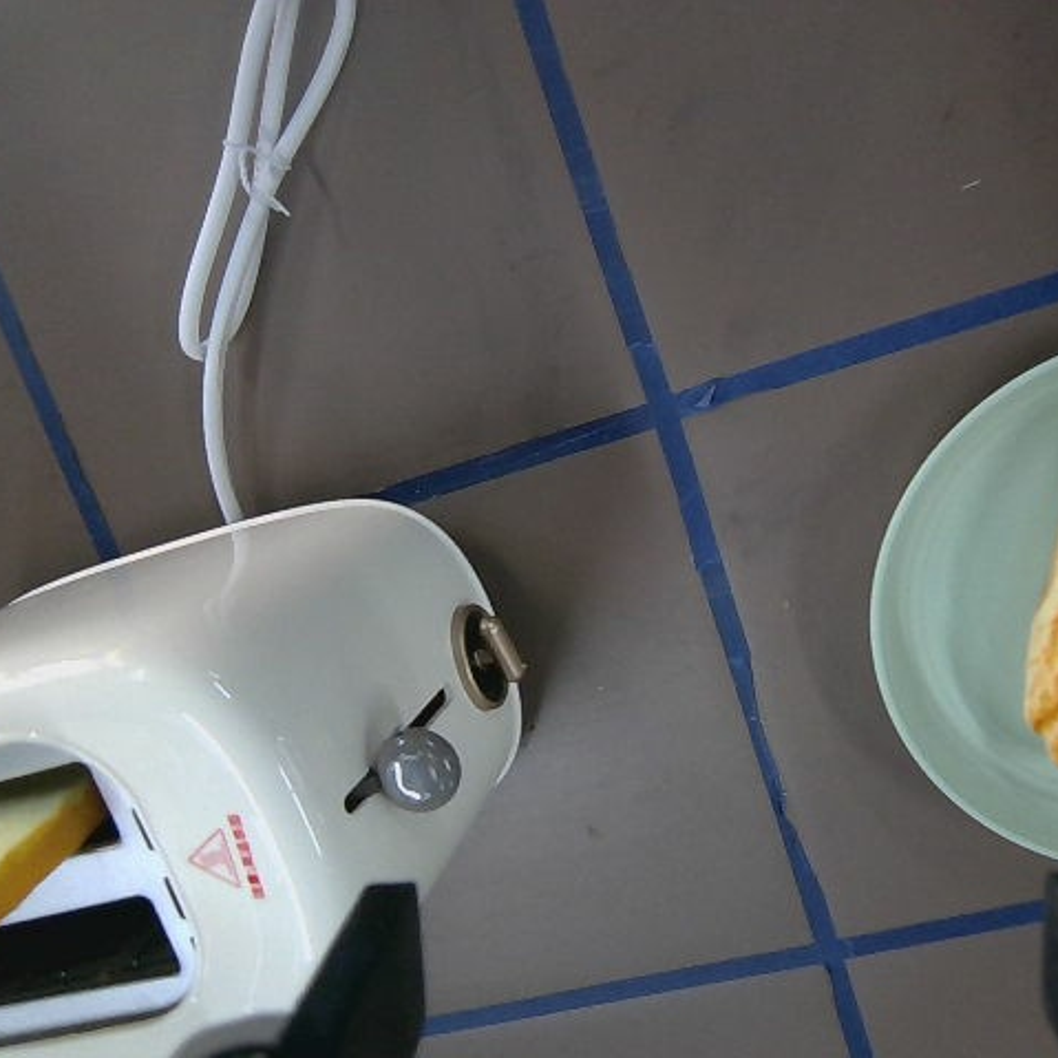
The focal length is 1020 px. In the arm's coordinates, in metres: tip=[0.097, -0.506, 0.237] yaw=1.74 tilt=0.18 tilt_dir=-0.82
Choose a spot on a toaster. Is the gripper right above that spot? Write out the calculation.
Toaster: at (283, 699)
Going straight down, the gripper lands at: (778, 559)
Error right in the picture ≈ -0.127 m
Error up in the picture ≈ -0.008 m
Picture right, in the arm's axes = (cos(yaw), sin(yaw)) = (cos(1.74), sin(1.74)) = (-0.168, 0.986)
Picture up, in the arm's axes = (-sin(yaw), cos(yaw)) = (-0.986, -0.168)
Move = error right × picture right + error up × picture up = -0.127 × (-0.168, 0.986) + (-0.008) × (-0.986, -0.168) = (0.029, -0.124) m
New position = tip + move = (0.097, -0.506) + (0.029, -0.124) = (0.126, -0.630) m
Distance to move = √(0.029² + (-0.124)²) = 0.127 m
Lined up (within 0.02 m)? 0.127 ≥ 0.02, so no
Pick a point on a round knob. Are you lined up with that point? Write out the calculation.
Round knob: at (416, 765)
Going straight down, the gripper lands at: (778, 559)
Error right in the picture ≈ -0.094 m
Error up in the picture ≈ -0.030 m
Picture right, in the arm's axes = (cos(yaw), sin(yaw)) = (cos(1.74), sin(1.74)) = (-0.168, 0.986)
Picture up, in the arm's axes = (-sin(yaw), cos(yaw)) = (-0.986, -0.168)
Move = error right × picture right + error up × picture up = -0.094 × (-0.168, 0.986) + (-0.030) × (-0.986, -0.168) = (0.045, -0.088) m
New position = tip + move = (0.097, -0.506) + (0.045, -0.088) = (0.142, -0.594) m
Distance to move = √(0.045² + (-0.088)²) = 0.099 m
Lined up (within 0.02 m)? 0.099 ≥ 0.02, so no
